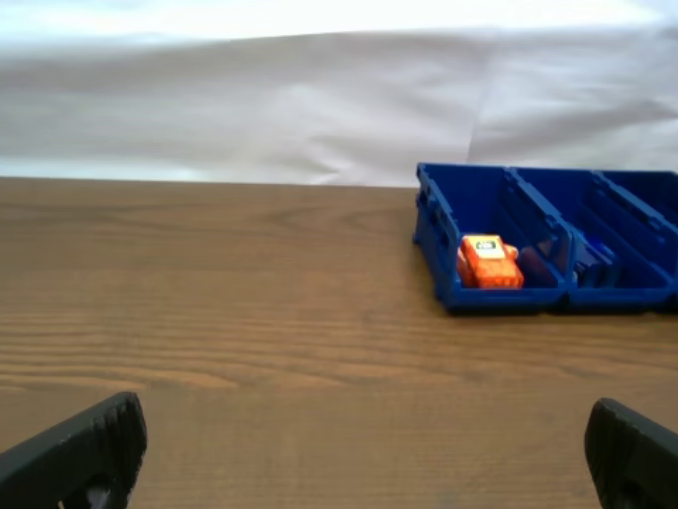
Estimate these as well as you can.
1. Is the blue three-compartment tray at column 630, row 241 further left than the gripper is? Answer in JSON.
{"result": false}
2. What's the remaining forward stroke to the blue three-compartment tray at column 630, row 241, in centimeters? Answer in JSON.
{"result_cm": 33.9}
